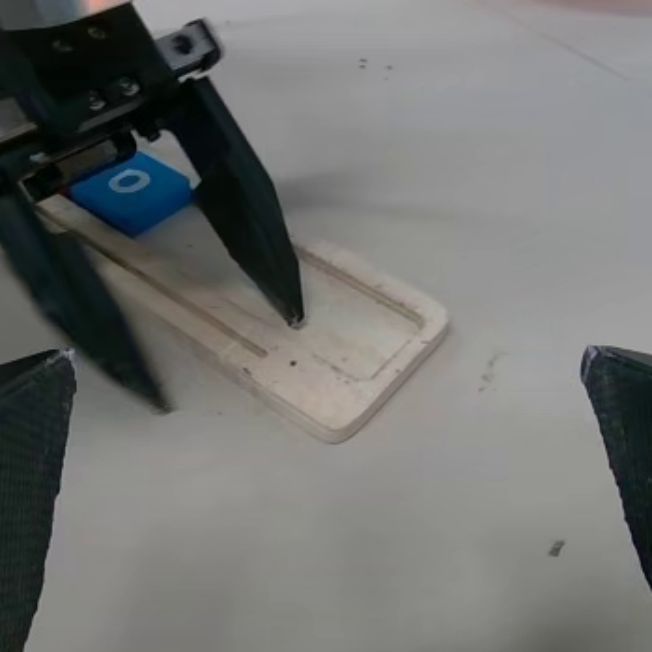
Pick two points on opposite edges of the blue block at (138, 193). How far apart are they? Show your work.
Physical span ≈ 3.4 cm
Opposite edges: (95, 215), (179, 173)
Span in the image = √((179 − 95)² + (215 − 173)²) = 94 px
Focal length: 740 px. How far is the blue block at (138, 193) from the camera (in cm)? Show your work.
Distance = focal length × physical span ÷ span in the image = 740 × 3.4 ÷ 94 = 26.8 cm
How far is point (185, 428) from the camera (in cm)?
19.3
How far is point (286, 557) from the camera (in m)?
0.168
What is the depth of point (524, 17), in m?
0.389
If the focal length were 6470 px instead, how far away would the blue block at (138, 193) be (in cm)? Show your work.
Distance = focal length × physical span ÷ span in the image = 6470 × 3.4 ÷ 94 = 234.0 cm
